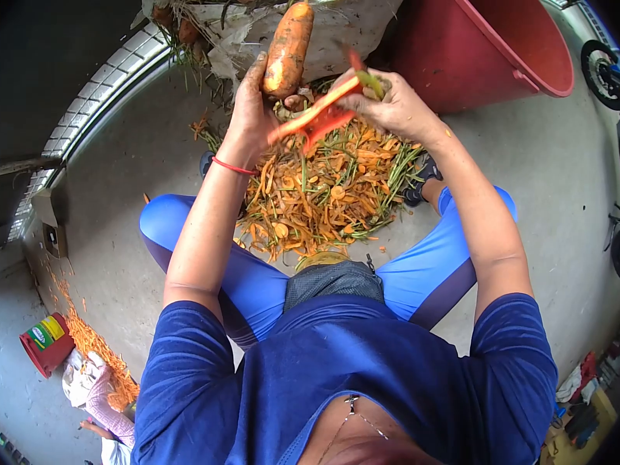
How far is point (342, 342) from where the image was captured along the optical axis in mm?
240

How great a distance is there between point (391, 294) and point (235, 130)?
0.393 meters

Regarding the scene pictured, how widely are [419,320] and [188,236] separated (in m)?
0.415

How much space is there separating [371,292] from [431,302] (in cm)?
11.6

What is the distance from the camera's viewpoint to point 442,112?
678 mm

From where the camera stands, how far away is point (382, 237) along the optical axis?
842 mm

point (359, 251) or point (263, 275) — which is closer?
point (263, 275)

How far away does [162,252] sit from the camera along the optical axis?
30.5 cm

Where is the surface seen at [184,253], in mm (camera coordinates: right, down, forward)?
(-159, 26, 271)

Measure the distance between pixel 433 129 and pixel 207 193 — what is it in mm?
277

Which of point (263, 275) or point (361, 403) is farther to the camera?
point (263, 275)

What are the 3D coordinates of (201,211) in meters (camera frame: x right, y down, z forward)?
(-0.133, -0.026, 0.272)

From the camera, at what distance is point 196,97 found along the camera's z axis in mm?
706

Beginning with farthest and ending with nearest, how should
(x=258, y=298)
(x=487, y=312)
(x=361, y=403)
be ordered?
1. (x=258, y=298)
2. (x=487, y=312)
3. (x=361, y=403)

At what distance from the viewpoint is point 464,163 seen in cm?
23.3

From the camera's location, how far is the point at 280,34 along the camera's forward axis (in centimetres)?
21.4

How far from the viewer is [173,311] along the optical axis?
0.738 ft

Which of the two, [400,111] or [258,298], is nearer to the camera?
[400,111]

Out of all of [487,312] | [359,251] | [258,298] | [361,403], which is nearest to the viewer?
[361,403]

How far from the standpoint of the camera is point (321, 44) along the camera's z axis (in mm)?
386

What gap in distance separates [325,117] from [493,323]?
1.001 ft

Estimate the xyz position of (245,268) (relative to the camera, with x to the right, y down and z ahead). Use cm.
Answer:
(-12.0, 6.7, 42.7)

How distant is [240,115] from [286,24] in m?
0.136
